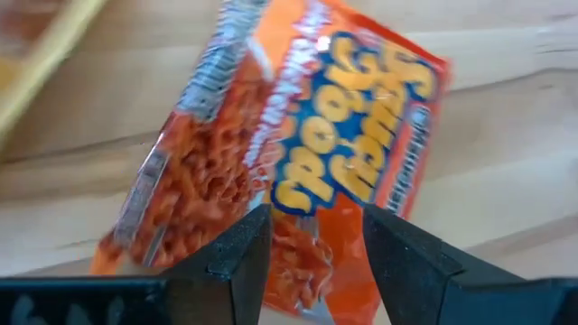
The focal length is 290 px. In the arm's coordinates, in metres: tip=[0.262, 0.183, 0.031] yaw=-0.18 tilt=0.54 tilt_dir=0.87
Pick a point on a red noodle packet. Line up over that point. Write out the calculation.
Red noodle packet: at (298, 143)
Spot straight below the gripper: (318, 216)
Offset right in the image ≈ -0.008 m
Offset up in the image ≈ 0.027 m
Image right, in the arm's axes = (cos(yaw), sin(yaw)) = (cos(-0.18), sin(-0.18)) = (0.984, -0.179)
Image up, in the arm's axes = (-sin(yaw), cos(yaw)) = (0.179, 0.984)
Move = offset right × image right + offset up × image up = -0.008 × (0.984, -0.179) + 0.027 × (0.179, 0.984) = (-0.003, 0.028) m
Goal = tip + move = (0.262, 0.183) + (-0.003, 0.028) = (0.259, 0.211) m
Length of the move = √((-0.003)² + 0.028²) = 0.028 m
Already lined up (within 0.02 m)? 0.028 ≥ 0.02, so no
